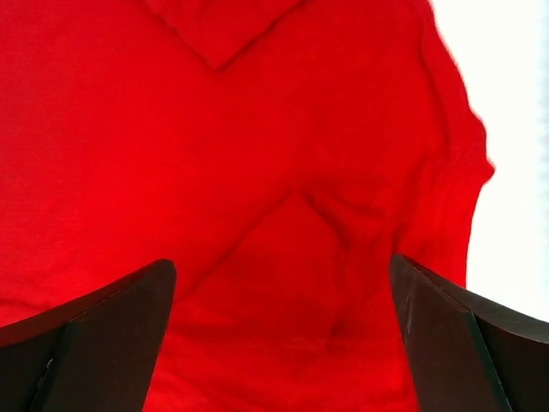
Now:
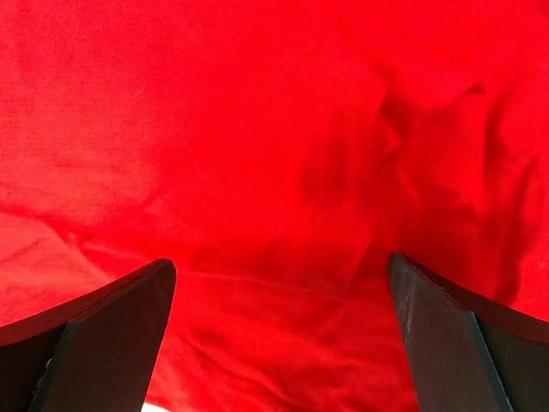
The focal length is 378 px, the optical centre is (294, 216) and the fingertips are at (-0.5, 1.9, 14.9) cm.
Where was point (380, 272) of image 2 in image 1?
[343, 332]
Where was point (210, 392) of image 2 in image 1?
out of view
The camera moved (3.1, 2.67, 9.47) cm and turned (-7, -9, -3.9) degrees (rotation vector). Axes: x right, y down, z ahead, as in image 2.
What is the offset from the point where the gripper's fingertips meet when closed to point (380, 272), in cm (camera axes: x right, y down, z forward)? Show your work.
Same point in image 1: (343, 332)
Lens distortion: small
Corrected for the turn = (343, 332) rotated by (7, 9, 3.9) degrees = (396, 291)
Shift in y = 291 - 272 = 19 px
Pixels from centre = 291 - 216 = 75 px
Depth = (focal length * move down - pixels from centre * move ahead) / shift = (378 * 2.67 - 75 * 9.47) / 19 = (1009.26 - 710.25) / 19 = 299.01 / 19 = 15.7 cm
Right of the camera = (x - centre x) * depth / focal length = (380 - 294) * 15.7 / 378 = 3.6 cm
Down from the camera = (y - centre y) * depth / focal length = (272 - 216) * 15.7 / 378 = 2.3 cm
From the fingertips = (right, down, depth) - fingertips = (3.6, 2.3, 15.7) - (-0.5, 1.9, 14.9) = (4.1, 0.4, 0.8) cm
Between the fingers? maybe
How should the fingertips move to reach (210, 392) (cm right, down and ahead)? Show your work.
Same point in image 1: out of view, so can't triangulate
Estimated depth ≈ 19.6 cm
Right of the camera = (x - centre x) * depth / focal length = (210 - 294) * 19.6 / 378 = -4.4 cm
Down from the camera = (y - centre y) * depth / focal length = (392 - 216) * 19.6 / 378 = 9.1 cm
From the fingertips = (right, down, depth) - fingertips = (-4.4, 9.1, 19.6) - (-0.5, 1.9, 14.9) = (-3.9, 7.2, 4.7) cm
Between the fingers? no
